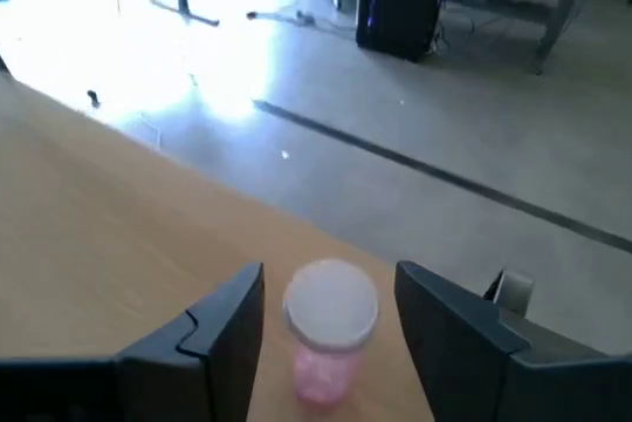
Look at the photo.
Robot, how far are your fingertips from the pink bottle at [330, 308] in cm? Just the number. 1
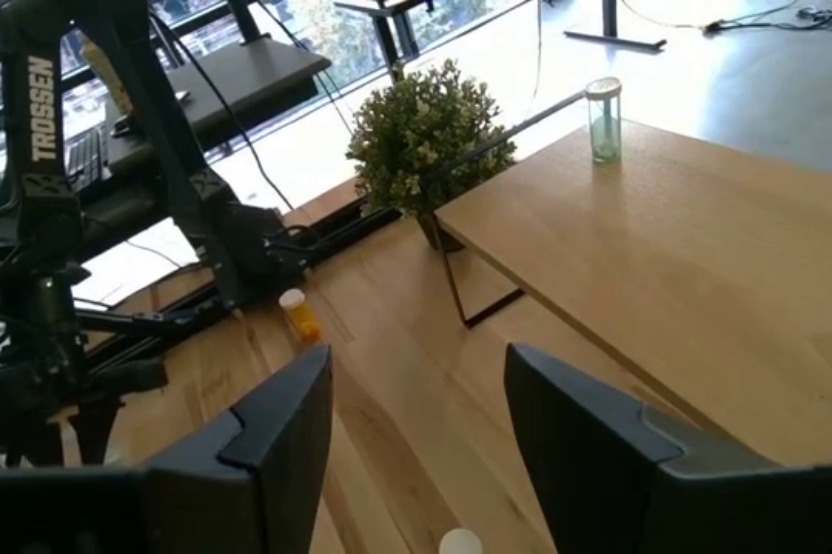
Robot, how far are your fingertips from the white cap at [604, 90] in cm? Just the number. 35
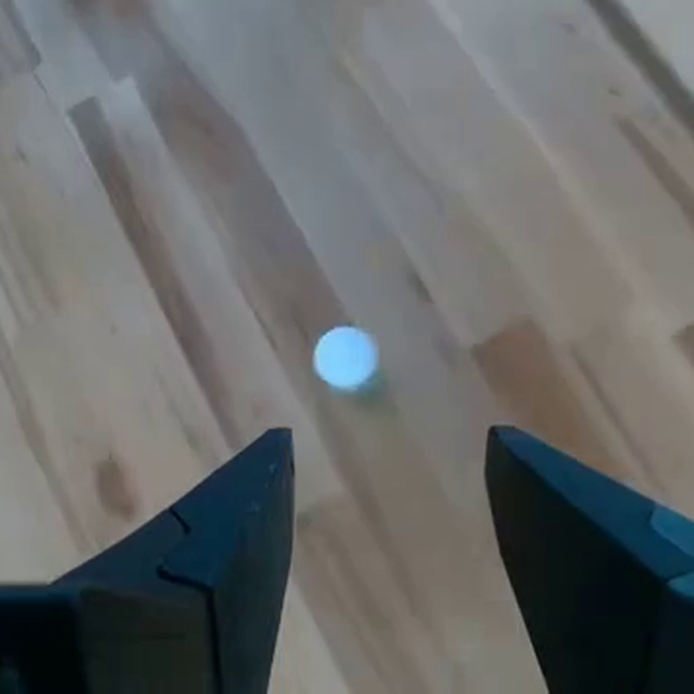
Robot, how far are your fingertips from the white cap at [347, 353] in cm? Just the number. 16
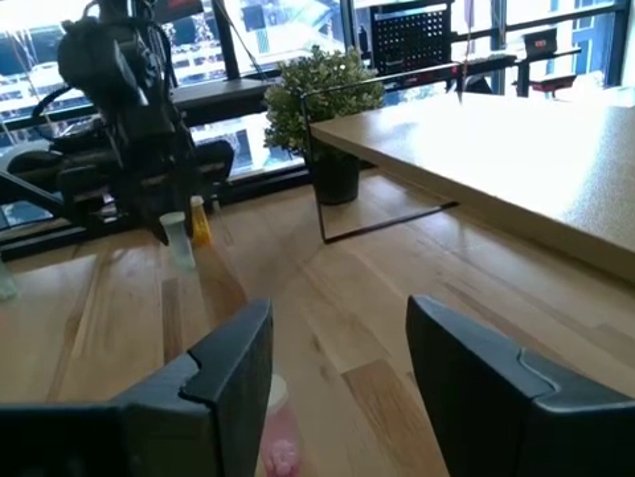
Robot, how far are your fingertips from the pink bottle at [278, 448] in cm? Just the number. 21
